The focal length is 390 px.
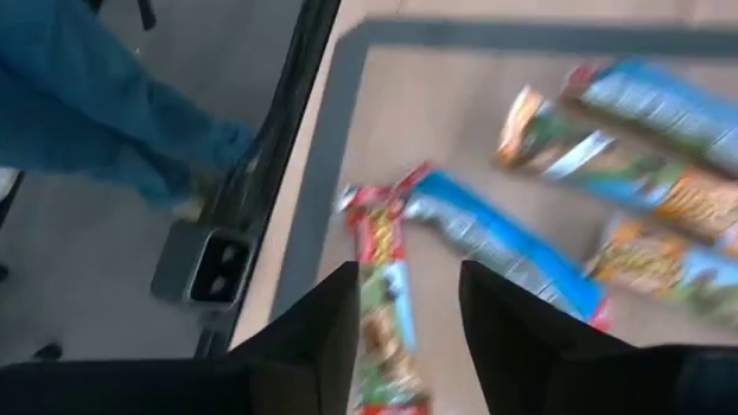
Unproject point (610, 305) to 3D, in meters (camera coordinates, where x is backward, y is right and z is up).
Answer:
(-0.204, 0.130, -0.053)

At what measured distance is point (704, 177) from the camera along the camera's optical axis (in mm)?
188

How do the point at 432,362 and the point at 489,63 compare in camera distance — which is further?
the point at 489,63

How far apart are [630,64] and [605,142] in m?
0.05

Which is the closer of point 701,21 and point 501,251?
point 501,251

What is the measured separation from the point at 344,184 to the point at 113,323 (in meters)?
1.24

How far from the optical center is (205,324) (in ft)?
0.81

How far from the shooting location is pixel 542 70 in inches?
9.61

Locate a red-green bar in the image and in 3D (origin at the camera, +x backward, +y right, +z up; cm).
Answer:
[385,315], at (-20.2, 0.8, -5.7)

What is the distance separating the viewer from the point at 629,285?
188mm

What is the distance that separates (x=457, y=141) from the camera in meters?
0.25

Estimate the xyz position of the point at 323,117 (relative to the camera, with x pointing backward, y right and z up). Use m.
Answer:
(-0.273, -0.032, 0.063)

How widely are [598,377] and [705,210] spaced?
0.642ft

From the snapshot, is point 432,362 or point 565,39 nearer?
point 432,362

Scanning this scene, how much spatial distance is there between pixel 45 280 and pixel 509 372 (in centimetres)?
163.2

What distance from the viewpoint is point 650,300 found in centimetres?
20.0

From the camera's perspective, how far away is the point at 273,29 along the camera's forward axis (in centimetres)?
134.8

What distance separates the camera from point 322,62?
28.5cm
